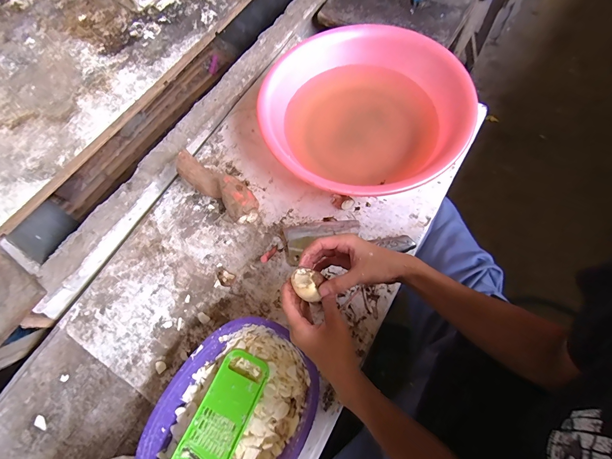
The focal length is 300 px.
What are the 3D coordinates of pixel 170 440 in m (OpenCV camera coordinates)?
(-0.215, 0.336, 0.476)

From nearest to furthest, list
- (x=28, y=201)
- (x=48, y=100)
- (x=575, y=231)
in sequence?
(x=28, y=201) < (x=48, y=100) < (x=575, y=231)

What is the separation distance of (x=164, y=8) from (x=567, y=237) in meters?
1.64

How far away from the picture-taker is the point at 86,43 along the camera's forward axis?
0.83 metres

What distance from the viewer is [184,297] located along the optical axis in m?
0.59

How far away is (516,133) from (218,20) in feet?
4.36

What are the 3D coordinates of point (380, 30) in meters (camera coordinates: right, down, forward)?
(0.162, -0.435, 0.652)

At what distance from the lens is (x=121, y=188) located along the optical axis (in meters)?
0.68

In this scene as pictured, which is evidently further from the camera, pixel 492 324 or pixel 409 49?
pixel 409 49

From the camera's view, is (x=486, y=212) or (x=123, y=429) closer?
(x=123, y=429)

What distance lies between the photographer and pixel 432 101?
643mm

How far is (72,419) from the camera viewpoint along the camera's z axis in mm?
526

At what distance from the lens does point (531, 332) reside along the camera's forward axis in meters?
0.37

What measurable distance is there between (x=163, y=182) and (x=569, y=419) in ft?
2.52

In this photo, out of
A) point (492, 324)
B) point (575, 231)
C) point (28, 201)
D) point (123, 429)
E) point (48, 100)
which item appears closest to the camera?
point (492, 324)

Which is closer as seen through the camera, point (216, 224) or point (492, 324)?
point (492, 324)

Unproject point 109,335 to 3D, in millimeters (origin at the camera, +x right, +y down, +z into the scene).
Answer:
(-378, 205, 574)

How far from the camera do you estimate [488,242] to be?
124.6 cm

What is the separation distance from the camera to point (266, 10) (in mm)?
1262

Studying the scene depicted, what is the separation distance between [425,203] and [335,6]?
2.025ft

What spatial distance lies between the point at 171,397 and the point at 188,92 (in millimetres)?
1507

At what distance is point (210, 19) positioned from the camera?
824 millimetres

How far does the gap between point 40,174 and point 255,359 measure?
62.9 centimetres
